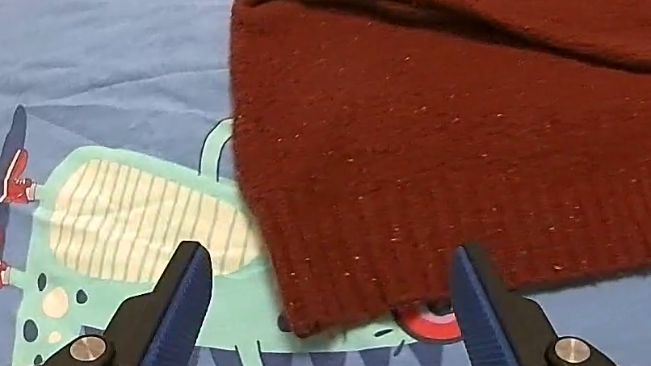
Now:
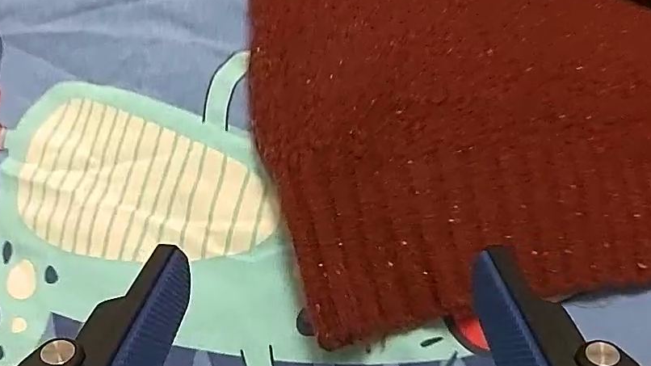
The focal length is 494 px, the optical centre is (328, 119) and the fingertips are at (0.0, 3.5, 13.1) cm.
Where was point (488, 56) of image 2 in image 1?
[422, 111]
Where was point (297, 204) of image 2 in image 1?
[273, 231]
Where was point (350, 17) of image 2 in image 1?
[310, 88]
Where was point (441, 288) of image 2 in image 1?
[387, 290]
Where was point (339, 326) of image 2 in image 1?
[309, 317]
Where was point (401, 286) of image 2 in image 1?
[355, 290]
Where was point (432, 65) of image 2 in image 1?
[376, 122]
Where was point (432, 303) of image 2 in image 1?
[381, 302]
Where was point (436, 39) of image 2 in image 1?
[380, 101]
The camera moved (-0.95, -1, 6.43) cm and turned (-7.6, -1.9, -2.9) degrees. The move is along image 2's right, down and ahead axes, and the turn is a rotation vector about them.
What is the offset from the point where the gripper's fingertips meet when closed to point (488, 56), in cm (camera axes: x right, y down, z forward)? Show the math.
Match in image 1: (422, 111)
Lens distortion: too large to triangulate
Depth by eye: about 23.6 cm
Right of the camera: about 8.0 cm
Down from the camera: about -3.2 cm
Offset = (right, down, depth) - fingertips = (8.0, -3.2, 23.6) - (0.0, 3.5, 13.1) = (8.0, -6.7, 10.5) cm
Is that point where the fingertips would close? no
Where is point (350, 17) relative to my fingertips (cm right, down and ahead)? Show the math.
Match in image 1: (310, 88)
Lens distortion: small
Without the rotation = (310, 88) rotated by (7.6, 1.9, 2.9) degrees = (330, 21)
Shift in x = 330 - 350 = -20 px
Pixels from centre = 330 - 328 = 2 px
Depth = (focal length * move right - pixels from centre * move ahead) / shift = (494 * (-0.95) - 2 * 6.43) / (-20) = (-469.3 - 12.86) / (-20) = -482.16 / (-20) = 24.1 cm
Right of the camera = (x - centre x) * depth / focal length = (350 - 328) * 24.1 / 494 = 1.1 cm
Down from the camera = (y - centre y) * depth / focal length = (17 - 119) * 24.1 / 494 = -5.0 cm
Offset = (right, down, depth) - fingertips = (1.1, -5.0, 24.1) - (0.0, 3.5, 13.1) = (1.1, -8.5, 11.0) cm
Is that point where the fingertips would close? no
